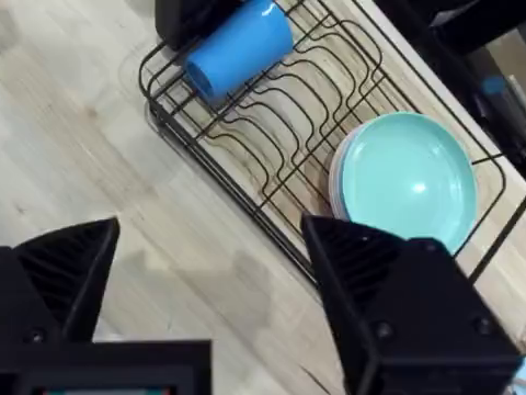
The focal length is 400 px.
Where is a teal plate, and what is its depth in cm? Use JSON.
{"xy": [409, 181], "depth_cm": 47.6}
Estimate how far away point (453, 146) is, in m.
0.471
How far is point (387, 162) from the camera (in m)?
0.472
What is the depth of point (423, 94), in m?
0.540
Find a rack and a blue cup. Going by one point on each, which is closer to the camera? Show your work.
Rack: pixel (262, 136), depth ≈ 49.0 cm
Blue cup: pixel (250, 43), depth ≈ 41.4 cm
Compare the depths: 41.4 < 49.0
Closer to the camera: blue cup
